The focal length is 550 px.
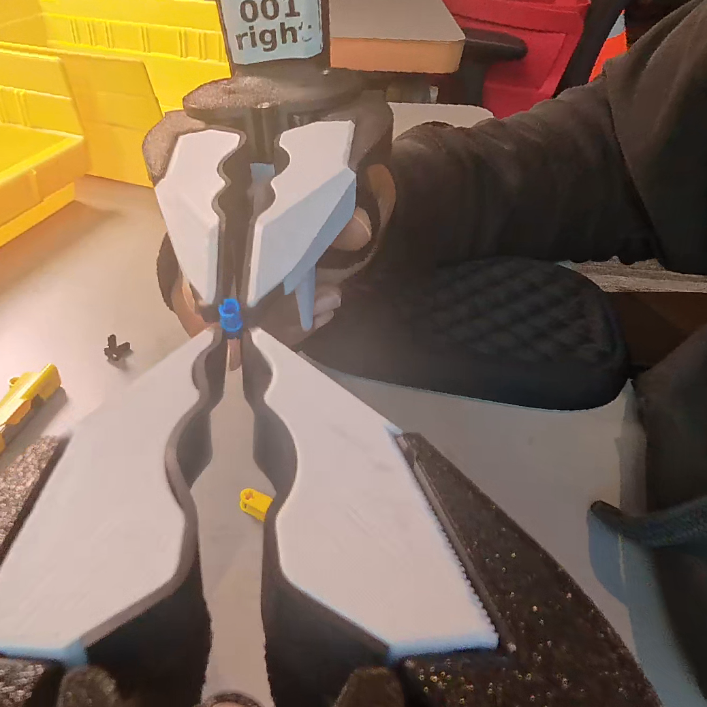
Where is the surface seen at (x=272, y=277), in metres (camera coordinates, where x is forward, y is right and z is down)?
(0.140, -0.023, -0.019)

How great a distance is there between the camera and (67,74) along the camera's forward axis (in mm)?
378

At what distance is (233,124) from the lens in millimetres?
212

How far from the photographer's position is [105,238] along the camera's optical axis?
0.388 meters

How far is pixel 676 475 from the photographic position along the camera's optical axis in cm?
27.0

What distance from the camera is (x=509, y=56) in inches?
36.59

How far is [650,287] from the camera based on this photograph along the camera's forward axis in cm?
47.3

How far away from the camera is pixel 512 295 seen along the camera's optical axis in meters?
0.350

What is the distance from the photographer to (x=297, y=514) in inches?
3.14

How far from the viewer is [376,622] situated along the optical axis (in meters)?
0.066
